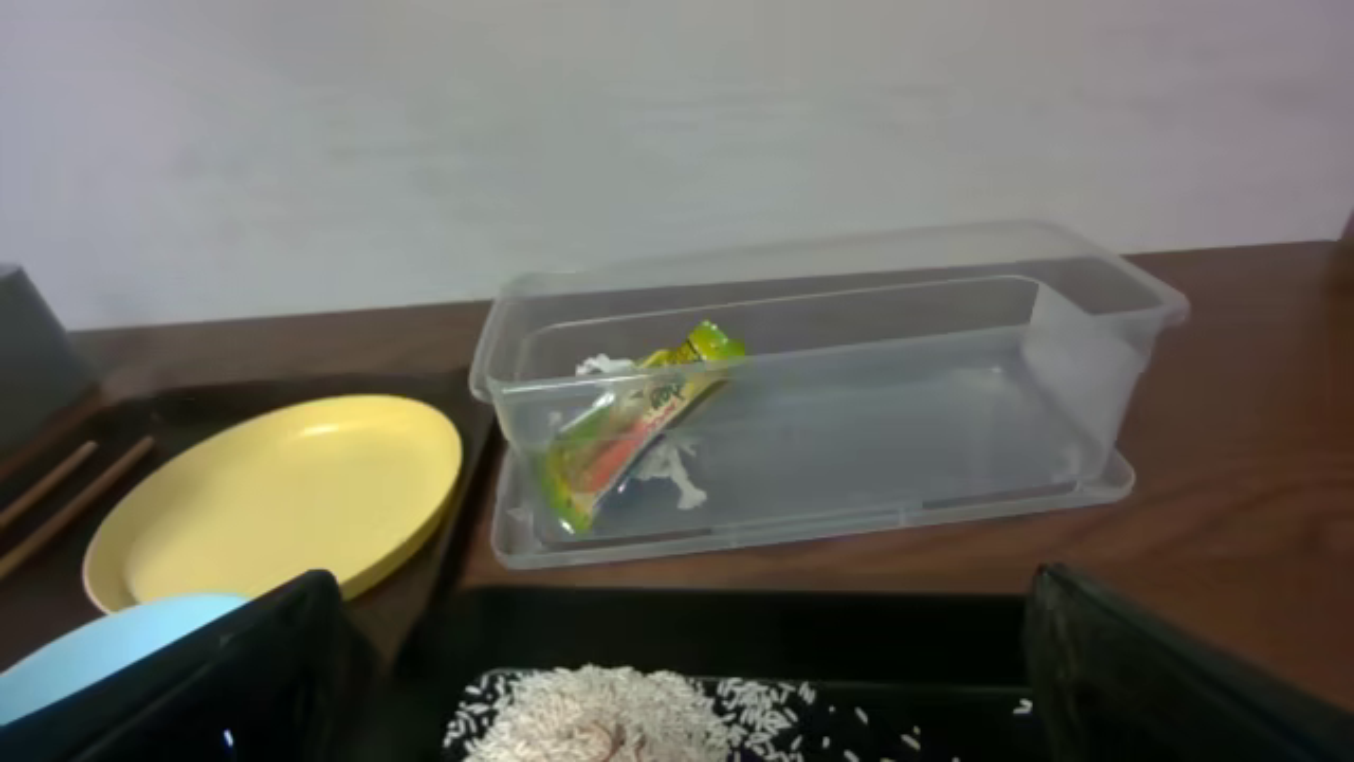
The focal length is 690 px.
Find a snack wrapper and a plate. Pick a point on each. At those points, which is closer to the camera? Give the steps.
Snack wrapper: pixel (599, 445), depth ≈ 33.5 cm
Plate: pixel (312, 490), depth ≈ 39.7 cm
Compare the depths: 33.5 < 39.7
Answer: snack wrapper
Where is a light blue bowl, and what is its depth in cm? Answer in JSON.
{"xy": [119, 638], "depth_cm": 26.0}
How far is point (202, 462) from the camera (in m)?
0.409
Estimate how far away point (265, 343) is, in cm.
58.4
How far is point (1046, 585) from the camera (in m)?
0.089
